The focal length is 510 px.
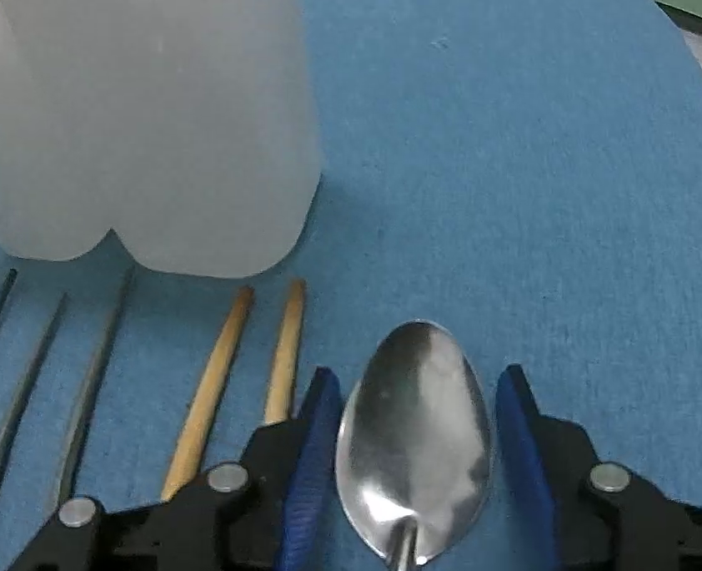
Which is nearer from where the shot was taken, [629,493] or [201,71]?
[629,493]

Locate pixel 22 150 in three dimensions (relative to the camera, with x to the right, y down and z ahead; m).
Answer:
(-0.106, -0.040, 0.135)

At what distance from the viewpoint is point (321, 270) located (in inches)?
6.22

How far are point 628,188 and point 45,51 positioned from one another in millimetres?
188

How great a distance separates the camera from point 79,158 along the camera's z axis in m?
0.138

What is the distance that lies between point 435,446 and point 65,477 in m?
0.104

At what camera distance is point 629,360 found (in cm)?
12.6

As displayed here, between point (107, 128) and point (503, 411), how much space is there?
12.1cm

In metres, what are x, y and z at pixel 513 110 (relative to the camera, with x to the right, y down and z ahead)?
(0.065, -0.071, 0.193)

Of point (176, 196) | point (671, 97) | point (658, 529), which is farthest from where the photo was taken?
point (671, 97)

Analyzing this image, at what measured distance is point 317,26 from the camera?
0.844 ft

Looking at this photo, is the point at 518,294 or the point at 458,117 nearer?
the point at 518,294

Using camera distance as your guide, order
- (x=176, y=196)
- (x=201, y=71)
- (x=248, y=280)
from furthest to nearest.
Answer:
(x=248, y=280)
(x=176, y=196)
(x=201, y=71)

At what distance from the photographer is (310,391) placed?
4.50 inches

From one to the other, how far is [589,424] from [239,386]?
0.094m

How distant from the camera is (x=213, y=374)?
0.445 ft

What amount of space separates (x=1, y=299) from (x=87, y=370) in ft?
0.206

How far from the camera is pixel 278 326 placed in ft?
0.488

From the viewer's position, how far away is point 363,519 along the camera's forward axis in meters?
0.104

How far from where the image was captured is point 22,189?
0.488 feet

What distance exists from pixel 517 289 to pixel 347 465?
72 mm

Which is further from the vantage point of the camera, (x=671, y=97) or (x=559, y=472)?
(x=671, y=97)

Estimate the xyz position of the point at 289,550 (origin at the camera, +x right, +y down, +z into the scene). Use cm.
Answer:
(-1.1, 4.2, 7.3)
